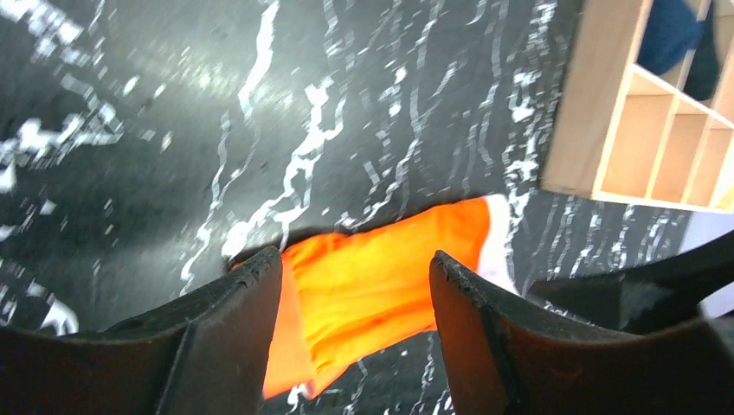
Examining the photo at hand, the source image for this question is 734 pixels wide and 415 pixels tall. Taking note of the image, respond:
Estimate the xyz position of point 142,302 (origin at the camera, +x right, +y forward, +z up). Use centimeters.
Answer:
(-11.3, 19.3, -4.7)

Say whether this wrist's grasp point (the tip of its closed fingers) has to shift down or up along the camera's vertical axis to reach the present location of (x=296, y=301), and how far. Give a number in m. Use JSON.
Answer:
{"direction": "down", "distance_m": 0.034}

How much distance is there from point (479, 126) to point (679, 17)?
0.696ft

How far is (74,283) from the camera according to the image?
0.17 m

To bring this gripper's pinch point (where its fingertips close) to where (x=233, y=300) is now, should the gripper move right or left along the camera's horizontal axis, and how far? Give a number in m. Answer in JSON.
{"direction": "left", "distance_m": 0.029}

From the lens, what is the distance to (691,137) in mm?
438

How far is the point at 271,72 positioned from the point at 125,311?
0.15 metres

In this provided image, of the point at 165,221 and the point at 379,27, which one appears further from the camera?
the point at 379,27

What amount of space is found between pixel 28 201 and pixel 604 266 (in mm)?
575

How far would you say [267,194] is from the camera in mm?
215

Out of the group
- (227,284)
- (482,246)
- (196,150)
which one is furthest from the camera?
(482,246)

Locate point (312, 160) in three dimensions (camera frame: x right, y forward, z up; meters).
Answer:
(-0.029, 0.225, 0.031)

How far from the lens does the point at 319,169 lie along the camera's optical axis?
230 mm

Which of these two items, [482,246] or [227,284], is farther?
[482,246]

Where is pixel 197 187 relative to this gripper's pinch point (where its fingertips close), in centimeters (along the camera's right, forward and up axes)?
(-8.2, 4.5, 3.0)

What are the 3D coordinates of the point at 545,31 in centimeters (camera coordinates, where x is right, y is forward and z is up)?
(15.7, 31.3, 15.2)

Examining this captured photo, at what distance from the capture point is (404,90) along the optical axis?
249 mm

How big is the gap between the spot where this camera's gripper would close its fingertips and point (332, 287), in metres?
0.09

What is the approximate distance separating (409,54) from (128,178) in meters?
0.18

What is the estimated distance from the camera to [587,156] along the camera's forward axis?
0.33 metres

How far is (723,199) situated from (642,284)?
477mm

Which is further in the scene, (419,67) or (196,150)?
(419,67)

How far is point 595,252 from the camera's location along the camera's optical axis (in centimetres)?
46.5

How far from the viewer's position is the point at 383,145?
0.824 ft

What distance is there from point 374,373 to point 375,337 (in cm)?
6.5

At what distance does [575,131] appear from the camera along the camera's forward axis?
1.104 feet

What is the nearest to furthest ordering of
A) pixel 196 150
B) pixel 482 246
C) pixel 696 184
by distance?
pixel 196 150
pixel 482 246
pixel 696 184
